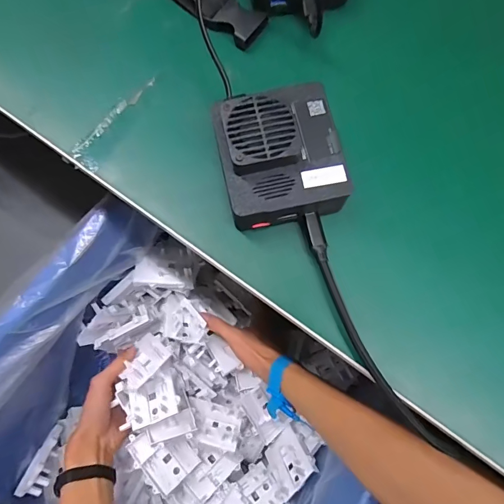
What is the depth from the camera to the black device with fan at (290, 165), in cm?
23.0
